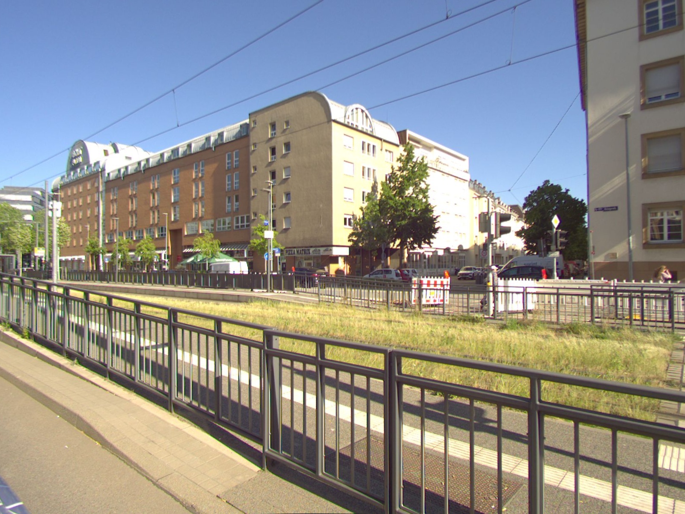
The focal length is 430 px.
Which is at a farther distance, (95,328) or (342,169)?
(342,169)

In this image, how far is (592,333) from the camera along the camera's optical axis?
30.9ft

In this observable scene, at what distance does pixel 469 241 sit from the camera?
7192cm

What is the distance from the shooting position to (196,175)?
59.9m

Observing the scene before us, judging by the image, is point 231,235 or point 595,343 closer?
point 595,343

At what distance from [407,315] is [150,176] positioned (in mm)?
66433

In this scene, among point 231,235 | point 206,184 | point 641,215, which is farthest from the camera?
point 206,184

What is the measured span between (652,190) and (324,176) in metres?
28.6

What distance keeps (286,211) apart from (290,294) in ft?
96.4

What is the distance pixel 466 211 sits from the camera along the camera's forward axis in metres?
71.6

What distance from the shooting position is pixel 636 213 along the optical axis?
2070 centimetres

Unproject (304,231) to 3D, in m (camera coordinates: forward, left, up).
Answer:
(45.21, 4.07, 2.67)

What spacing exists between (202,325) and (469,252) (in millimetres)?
65785

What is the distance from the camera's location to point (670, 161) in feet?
66.0

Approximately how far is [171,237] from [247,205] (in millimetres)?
19435

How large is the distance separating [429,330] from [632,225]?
52.4 ft

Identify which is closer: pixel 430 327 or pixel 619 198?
pixel 430 327

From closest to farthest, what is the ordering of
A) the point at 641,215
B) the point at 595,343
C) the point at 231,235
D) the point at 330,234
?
the point at 595,343 → the point at 641,215 → the point at 330,234 → the point at 231,235

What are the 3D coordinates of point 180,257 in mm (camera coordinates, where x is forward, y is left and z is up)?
(64410, 25077, -105)

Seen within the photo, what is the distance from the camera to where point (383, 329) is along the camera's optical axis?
33.7 ft

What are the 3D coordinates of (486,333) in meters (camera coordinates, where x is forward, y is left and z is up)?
(9.53, -3.13, -1.61)

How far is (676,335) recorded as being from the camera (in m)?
8.87

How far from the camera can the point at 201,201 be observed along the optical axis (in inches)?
2307
